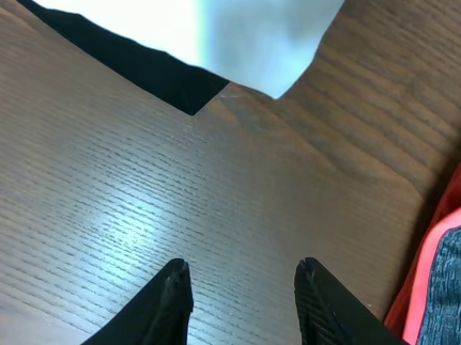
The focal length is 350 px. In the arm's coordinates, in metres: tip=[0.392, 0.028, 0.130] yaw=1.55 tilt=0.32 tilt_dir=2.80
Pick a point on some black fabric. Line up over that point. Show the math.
Black fabric: pixel (185, 87)
Going straight down, the gripper lands at: (221, 171)
Error right in the picture: about -0.022 m
Error up in the picture: about 0.056 m
Picture right, in the arm's axes = (cos(yaw), sin(yaw)) = (cos(1.55), sin(1.55)) = (0.021, 1.000)
Picture up, in the arm's axes = (-sin(yaw), cos(yaw)) = (-1.000, 0.021)
Move = error right * picture right + error up * picture up = -0.022 * (0.021, 1.000) + 0.056 * (-1.000, 0.021) = (-0.056, -0.021) m
Target = tip + move = (0.392, 0.028) + (-0.056, -0.021) = (0.336, 0.007) m
Distance to move = sqrt((-0.056)^2 + (-0.021)^2) = 0.060 m
Already lined up (within 0.02 m)? 0.060 >= 0.02, so no
